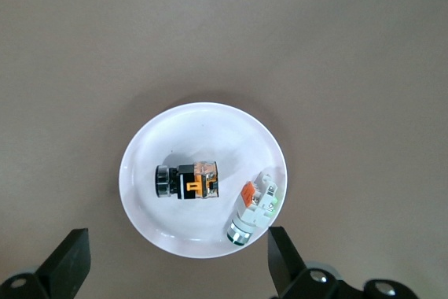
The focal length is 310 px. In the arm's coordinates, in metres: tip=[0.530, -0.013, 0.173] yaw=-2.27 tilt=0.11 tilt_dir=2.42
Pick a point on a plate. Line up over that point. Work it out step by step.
Plate: pixel (189, 133)
Spot straight below the gripper: (187, 140)
Error right in the picture: about 0.002 m
Error up in the picture: about 0.008 m
Picture right, in the arm's axes = (cos(yaw), sin(yaw)) = (cos(-2.27), sin(-2.27)) = (-0.644, -0.765)
Picture up, in the arm's axes = (-sin(yaw), cos(yaw)) = (0.765, -0.644)
Move = error right * picture right + error up * picture up = 0.002 * (-0.644, -0.765) + 0.008 * (0.765, -0.644) = (0.005, -0.007) m
Target = tip + move = (0.530, -0.013) + (0.005, -0.007) = (0.535, -0.020) m
Length of the move = sqrt(0.005^2 + (-0.007)^2) = 0.009 m
Lined up before the move (within 0.02 m)? 0.009 < 0.02, so yes
